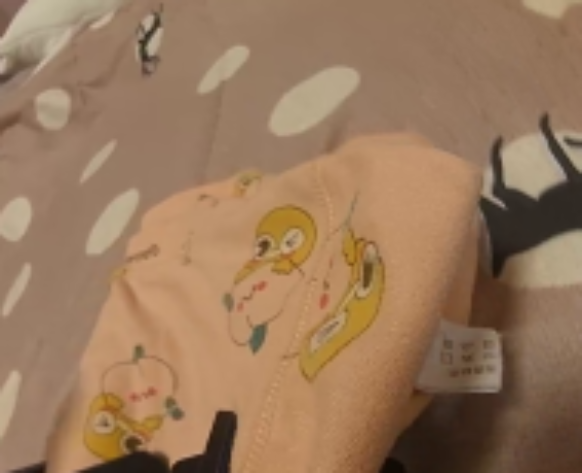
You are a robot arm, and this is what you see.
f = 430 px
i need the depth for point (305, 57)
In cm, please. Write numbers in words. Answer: Thirty-three centimetres.
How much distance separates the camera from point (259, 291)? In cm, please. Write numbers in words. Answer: Fourteen centimetres.
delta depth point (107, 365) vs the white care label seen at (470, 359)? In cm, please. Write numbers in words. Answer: Six centimetres.
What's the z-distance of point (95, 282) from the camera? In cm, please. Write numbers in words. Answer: Twenty-nine centimetres.
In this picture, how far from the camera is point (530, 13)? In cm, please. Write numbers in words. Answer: Twenty centimetres.
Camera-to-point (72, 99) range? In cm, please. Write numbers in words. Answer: Fifty-seven centimetres.
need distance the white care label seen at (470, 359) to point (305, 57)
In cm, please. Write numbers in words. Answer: Twenty-eight centimetres.
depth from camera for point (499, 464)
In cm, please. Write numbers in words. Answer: Nine centimetres.
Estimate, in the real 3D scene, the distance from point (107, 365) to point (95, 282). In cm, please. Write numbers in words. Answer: Fourteen centimetres.
